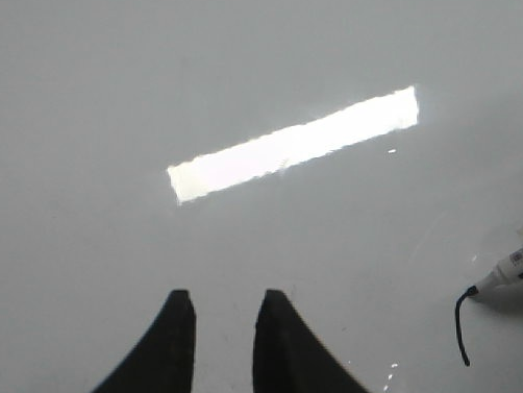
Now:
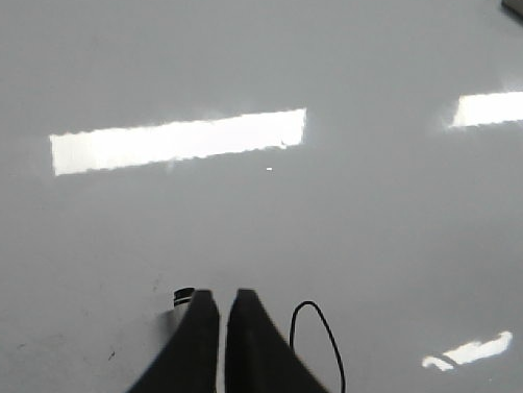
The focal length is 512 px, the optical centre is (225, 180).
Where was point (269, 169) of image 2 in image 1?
[392, 153]
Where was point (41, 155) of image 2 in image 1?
[156, 186]
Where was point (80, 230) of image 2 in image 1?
[206, 254]
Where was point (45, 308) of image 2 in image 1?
hidden
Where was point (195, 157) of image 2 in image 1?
[311, 158]
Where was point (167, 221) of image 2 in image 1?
[291, 230]
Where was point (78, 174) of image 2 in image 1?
[194, 198]
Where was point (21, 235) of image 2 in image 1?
[151, 267]
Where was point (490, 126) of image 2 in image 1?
out of view
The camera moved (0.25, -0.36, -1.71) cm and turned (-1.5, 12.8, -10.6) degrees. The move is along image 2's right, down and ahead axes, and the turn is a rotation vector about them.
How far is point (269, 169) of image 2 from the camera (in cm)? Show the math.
Match in image 1: (392, 153)
Lens distortion: small
Without the rotation = (392, 153) rotated by (1.5, -12.8, 10.6) degrees = (276, 161)
Disparity in y = 161 - 169 = -8 px, too small to triangulate
Depth by eye: about 37.5 cm
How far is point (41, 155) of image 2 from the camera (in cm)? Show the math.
Match in image 1: (156, 186)
Lens distortion: small
Without the rotation = (156, 186) rotated by (1.5, -12.8, 10.6) degrees = (36, 148)
Disparity in y = 148 - 155 = -7 px, too small to triangulate
Depth by eye: about 32.7 cm
